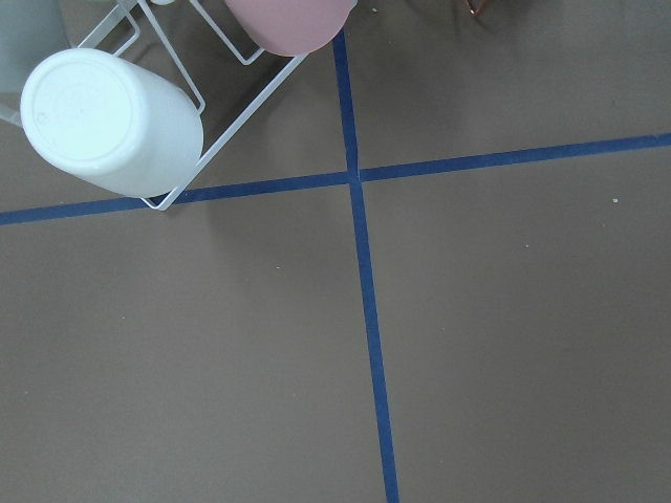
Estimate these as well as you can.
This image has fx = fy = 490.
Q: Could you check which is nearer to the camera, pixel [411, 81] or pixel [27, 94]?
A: pixel [27, 94]
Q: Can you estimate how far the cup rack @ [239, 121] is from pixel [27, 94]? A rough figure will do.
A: around 177 mm
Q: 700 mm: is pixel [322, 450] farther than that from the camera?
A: no
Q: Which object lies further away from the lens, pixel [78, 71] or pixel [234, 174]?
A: pixel [234, 174]
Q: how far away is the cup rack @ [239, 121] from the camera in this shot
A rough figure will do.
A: around 381 mm
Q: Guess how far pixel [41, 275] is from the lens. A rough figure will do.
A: around 388 mm
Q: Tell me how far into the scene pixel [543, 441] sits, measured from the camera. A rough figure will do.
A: around 380 mm
